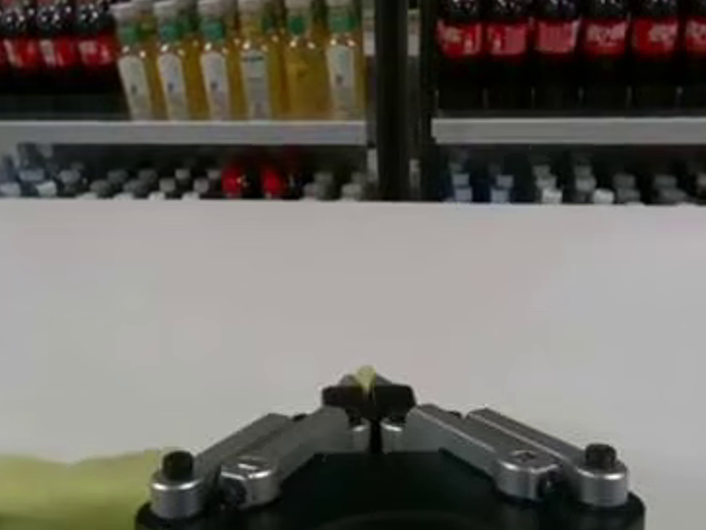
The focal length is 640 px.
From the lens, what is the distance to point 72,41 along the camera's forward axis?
107.2 centimetres

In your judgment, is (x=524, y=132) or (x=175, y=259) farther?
(x=524, y=132)

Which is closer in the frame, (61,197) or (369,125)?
(369,125)

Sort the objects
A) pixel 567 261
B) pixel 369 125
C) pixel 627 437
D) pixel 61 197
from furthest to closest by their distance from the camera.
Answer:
pixel 61 197
pixel 369 125
pixel 567 261
pixel 627 437

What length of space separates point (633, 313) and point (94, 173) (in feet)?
3.89

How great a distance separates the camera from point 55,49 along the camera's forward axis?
3.532 ft

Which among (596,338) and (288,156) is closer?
(596,338)

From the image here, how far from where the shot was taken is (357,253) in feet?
1.58

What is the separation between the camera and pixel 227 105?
3.532ft

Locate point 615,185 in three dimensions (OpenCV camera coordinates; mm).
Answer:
(472, -143, 1135)

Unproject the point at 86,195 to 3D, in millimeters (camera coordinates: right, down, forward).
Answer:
(-511, -134, 1211)

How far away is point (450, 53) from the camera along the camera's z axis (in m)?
0.98

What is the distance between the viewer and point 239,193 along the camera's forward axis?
1146 mm

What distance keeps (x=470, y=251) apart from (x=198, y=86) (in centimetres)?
75.7

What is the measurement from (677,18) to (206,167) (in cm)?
88.7

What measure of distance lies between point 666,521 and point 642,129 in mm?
827

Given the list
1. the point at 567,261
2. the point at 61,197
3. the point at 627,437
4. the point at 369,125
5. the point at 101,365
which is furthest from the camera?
the point at 61,197

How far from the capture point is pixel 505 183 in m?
1.18

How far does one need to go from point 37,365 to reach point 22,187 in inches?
41.59

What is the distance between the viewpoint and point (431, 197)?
3.393ft

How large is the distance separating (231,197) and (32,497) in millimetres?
893

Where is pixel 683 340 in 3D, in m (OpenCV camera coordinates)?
(0.192, 0.044, 0.368)

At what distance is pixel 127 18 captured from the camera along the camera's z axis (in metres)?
1.04
